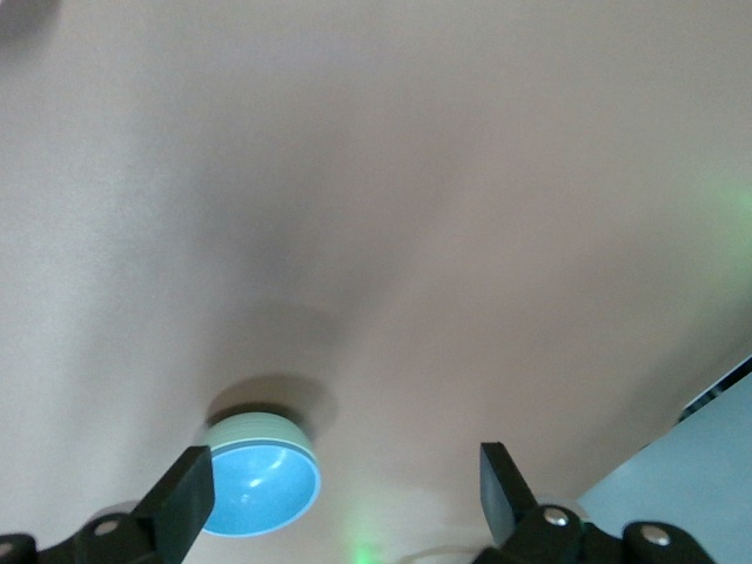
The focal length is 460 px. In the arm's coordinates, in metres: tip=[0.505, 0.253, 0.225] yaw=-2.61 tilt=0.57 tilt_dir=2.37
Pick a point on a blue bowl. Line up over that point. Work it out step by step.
Blue bowl: at (267, 478)
Spot straight below the gripper: (308, 178)
Offset right in the image: about -0.079 m
Offset up in the image: about -0.316 m
Image right, in the arm's axes = (cos(yaw), sin(yaw)) = (cos(-2.61), sin(-2.61)) = (-0.862, -0.507)
Image up, in the arm's axes = (-sin(yaw), cos(yaw)) = (0.507, -0.862)
Move = offset right * image right + offset up * image up = -0.079 * (-0.862, -0.507) + (-0.316) * (0.507, -0.862) = (-0.092, 0.312) m
New position = tip + move = (0.505, 0.253) + (-0.092, 0.312) = (0.413, 0.565) m
Distance to move = sqrt((-0.092)^2 + 0.312^2) = 0.325 m
Lined up before the move (within 0.02 m)? 0.325 >= 0.02, so no
